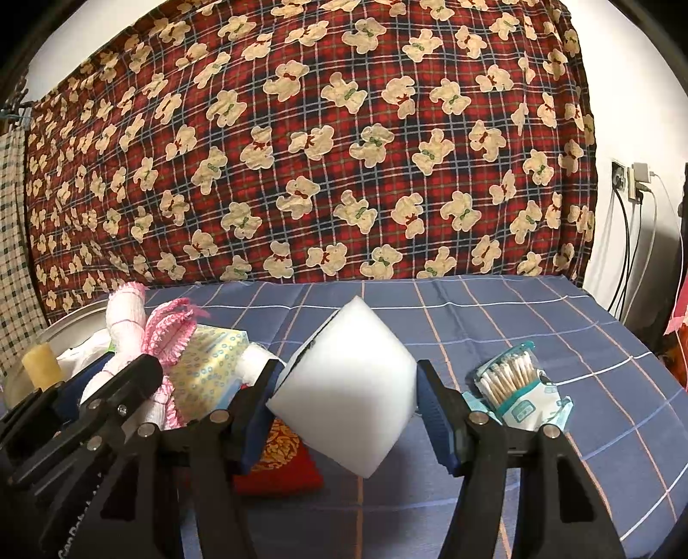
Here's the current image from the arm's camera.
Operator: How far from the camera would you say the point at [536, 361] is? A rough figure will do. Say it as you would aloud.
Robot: seven inches
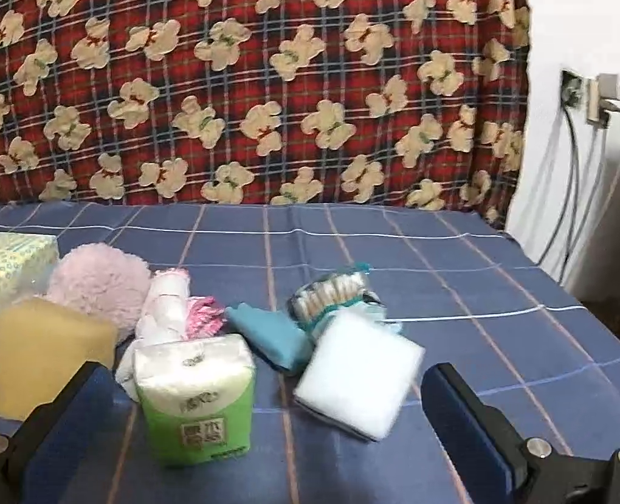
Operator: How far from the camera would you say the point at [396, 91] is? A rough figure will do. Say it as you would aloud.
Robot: twenty inches
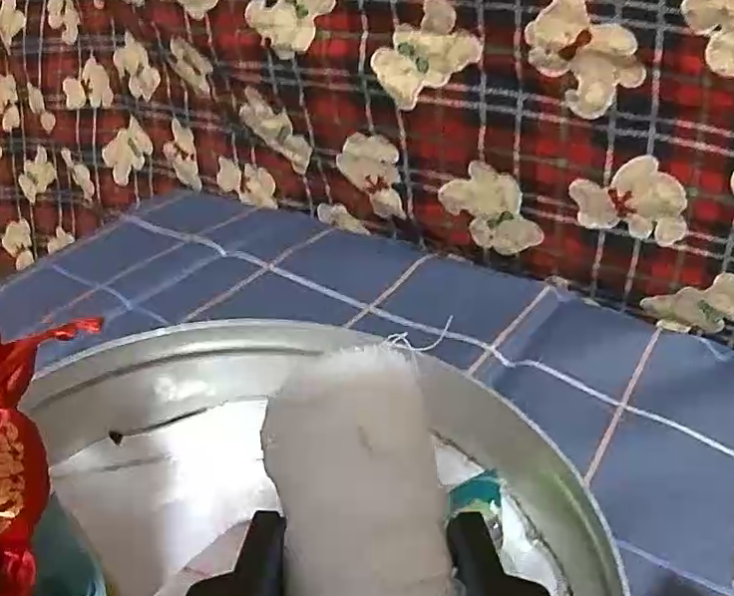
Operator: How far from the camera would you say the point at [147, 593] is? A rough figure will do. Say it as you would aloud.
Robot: eight inches
